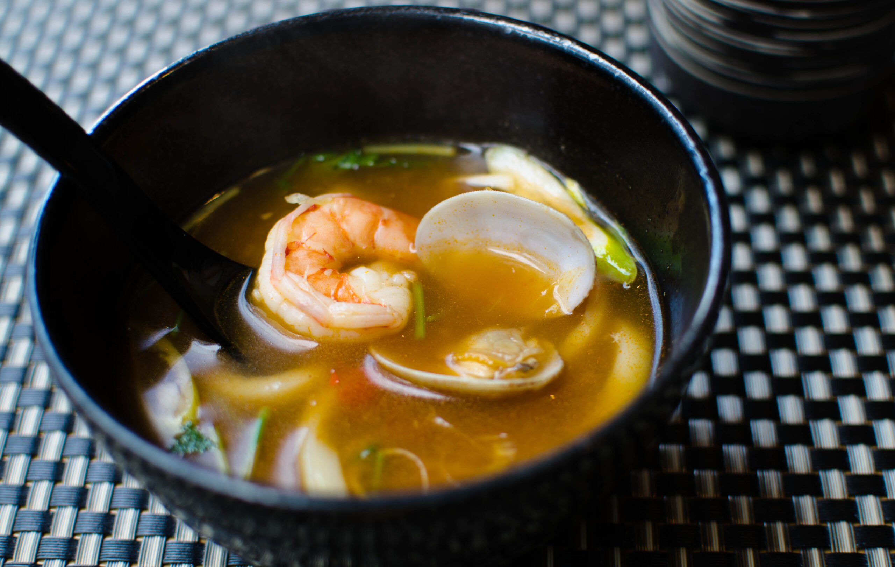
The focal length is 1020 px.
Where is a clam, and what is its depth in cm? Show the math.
Position in the image: (486, 364)
Edge pixels: (384, 368), (561, 359)
Size in pixels = sqrt((561 - 384)**2 + (368 - 359)**2) = 177 px
True size ~ 3.6 cm
Depth = focal length * true size / size in pixels = 1020 * 3.6 / 177 = 20.7 cm
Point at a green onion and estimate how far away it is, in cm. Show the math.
Position in the image: (413, 149)
Edge pixels: (363, 147), (456, 150)
Size in pixels = sqrt((456 - 363)**2 + (150 - 147)**2) = 93 px
True size ~ 2.3 cm
Depth = focal length * true size / size in pixels = 1020 * 2.3 / 93 = 25.2 cm
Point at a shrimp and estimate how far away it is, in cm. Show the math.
Position in the image: (322, 260)
Edge pixels: (258, 278), (415, 258)
Size in pixels = sqrt((415 - 258)**2 + (278 - 258)**2) = 158 px
True size ~ 3.4 cm
Depth = focal length * true size / size in pixels = 1020 * 3.4 / 158 = 21.9 cm
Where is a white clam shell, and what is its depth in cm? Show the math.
Position in the image: (473, 383)
Edge pixels: (370, 353), (556, 376)
Size in pixels = sqrt((556 - 370)**2 + (376 - 353)**2) = 187 px
True size ~ 3.7 cm
Depth = focal length * true size / size in pixels = 1020 * 3.7 / 187 = 20.2 cm
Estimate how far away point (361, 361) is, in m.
0.211
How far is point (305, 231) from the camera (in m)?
0.226
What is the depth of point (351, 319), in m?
0.211
